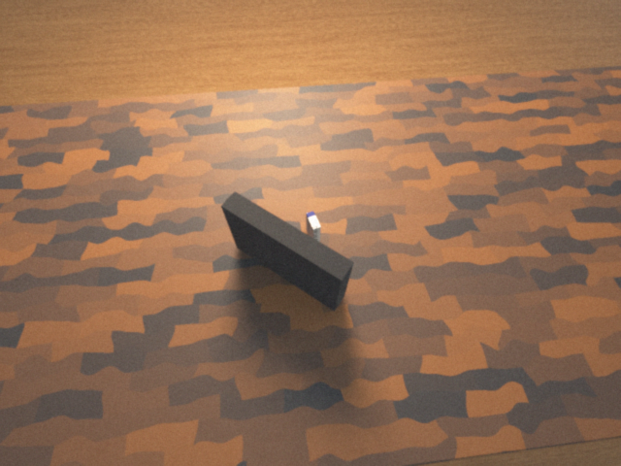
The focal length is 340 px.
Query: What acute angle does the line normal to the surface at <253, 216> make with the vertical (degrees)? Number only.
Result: 0
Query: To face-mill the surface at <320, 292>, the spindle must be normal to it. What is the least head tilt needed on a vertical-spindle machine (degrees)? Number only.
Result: 90
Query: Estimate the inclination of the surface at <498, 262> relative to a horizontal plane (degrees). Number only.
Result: 0
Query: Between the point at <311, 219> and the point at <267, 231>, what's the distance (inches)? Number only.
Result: 4.5
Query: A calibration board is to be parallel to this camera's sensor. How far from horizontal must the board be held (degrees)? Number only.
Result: 30
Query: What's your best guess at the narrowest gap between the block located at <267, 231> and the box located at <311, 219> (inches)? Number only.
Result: 1.9
